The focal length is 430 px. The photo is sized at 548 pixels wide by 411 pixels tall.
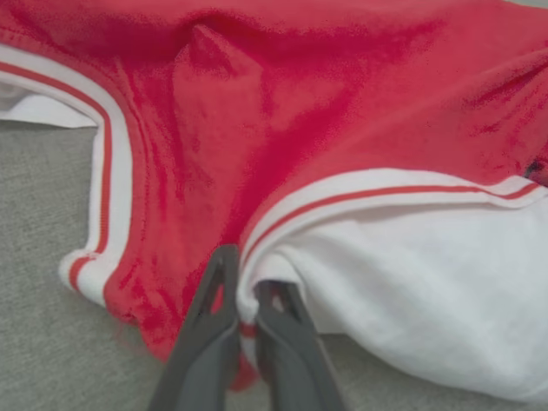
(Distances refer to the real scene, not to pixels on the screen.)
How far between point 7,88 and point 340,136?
0.465 feet

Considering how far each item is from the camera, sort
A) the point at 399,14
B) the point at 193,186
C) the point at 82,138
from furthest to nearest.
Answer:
the point at 399,14
the point at 82,138
the point at 193,186

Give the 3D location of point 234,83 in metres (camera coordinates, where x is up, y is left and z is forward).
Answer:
(0.049, 0.016, 0.175)

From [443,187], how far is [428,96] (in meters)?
0.070

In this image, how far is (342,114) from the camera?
0.192 metres

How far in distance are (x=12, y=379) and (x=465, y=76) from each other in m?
0.222

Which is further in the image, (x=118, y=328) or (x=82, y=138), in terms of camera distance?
(x=82, y=138)

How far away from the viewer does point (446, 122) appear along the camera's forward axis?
0.190 metres

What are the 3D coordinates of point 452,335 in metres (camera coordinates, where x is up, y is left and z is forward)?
(-0.038, -0.052, 0.124)

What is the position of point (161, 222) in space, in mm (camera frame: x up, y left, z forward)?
(-6, 41, 156)

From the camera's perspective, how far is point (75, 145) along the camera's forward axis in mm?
183

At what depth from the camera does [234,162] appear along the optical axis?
16.5 centimetres

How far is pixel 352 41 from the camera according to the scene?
0.666ft

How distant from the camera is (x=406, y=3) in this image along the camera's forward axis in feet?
0.729

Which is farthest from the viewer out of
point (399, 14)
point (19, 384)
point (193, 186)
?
point (399, 14)

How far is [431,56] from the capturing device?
21.9 cm

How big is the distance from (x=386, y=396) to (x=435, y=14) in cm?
18.5

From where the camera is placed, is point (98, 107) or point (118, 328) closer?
point (118, 328)

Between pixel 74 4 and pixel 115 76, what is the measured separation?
29 mm

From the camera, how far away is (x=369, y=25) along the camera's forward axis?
0.672 feet

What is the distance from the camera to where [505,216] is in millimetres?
153

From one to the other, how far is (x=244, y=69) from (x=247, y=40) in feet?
0.046

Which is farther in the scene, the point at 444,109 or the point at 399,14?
the point at 399,14
